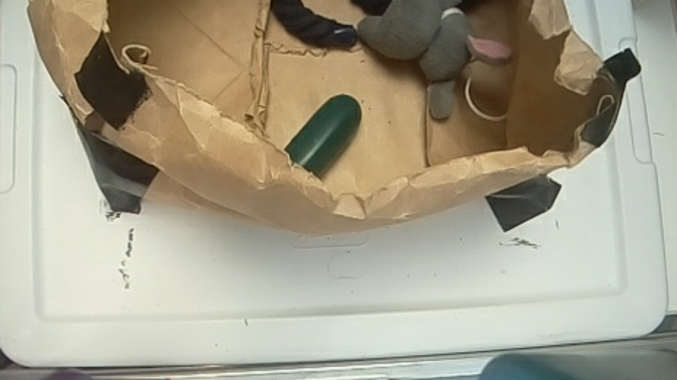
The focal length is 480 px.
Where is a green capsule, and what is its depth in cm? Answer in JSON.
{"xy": [325, 135], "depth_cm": 27.6}
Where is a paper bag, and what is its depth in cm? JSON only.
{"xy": [268, 187], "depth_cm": 16.4}
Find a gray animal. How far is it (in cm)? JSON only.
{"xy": [421, 27], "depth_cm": 25.8}
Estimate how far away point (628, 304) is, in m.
0.279
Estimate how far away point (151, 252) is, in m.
0.291
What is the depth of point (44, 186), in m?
0.297
